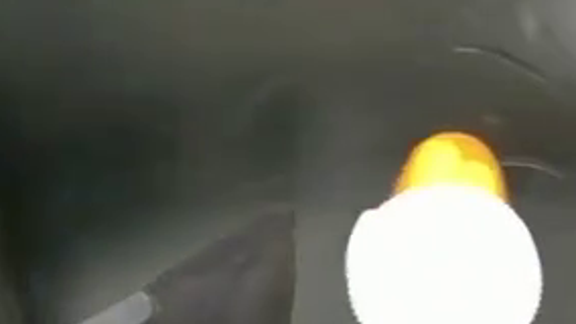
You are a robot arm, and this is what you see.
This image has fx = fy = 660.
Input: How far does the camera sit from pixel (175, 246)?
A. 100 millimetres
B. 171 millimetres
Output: B
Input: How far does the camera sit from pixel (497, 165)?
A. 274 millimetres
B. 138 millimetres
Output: B
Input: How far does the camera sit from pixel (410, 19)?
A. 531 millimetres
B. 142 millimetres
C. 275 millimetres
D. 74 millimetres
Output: B
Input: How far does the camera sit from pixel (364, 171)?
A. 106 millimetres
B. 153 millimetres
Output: B
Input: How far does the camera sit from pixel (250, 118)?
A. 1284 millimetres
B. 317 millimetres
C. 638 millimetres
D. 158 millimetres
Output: D
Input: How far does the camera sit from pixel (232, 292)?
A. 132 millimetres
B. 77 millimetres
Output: B
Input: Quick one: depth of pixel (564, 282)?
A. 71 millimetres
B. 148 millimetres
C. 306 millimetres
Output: B
